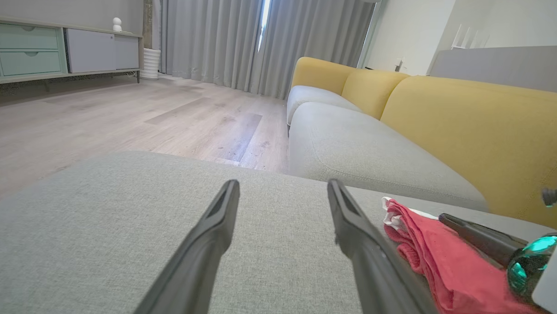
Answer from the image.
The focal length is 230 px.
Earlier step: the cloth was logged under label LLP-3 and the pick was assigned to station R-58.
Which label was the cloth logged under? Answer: The cloth was logged under label LLP-3.
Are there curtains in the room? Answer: Yes, there are grey curtains at the back of the room.
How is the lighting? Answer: Bright and even.
The point located at (443, 264) is how far from the camera? Answer in centimeters. Round it. Digits only. Answer: 20
What depth would a depth sensor at the camera report for the yellow sofa located at (471, 130)? Answer in centimeters. Round it. Digits only. Answer: 82
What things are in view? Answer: In view are a yellow and grey sofa, folded red cloth, a dark object with a shiny green part, curtains, a low cabinet, a wooden floor and two gripper fingers.
How far off is the low cabinet located at (32, 51) from whoever took this picture? Answer in centimeters. Round it. Digits only. Answer: 140
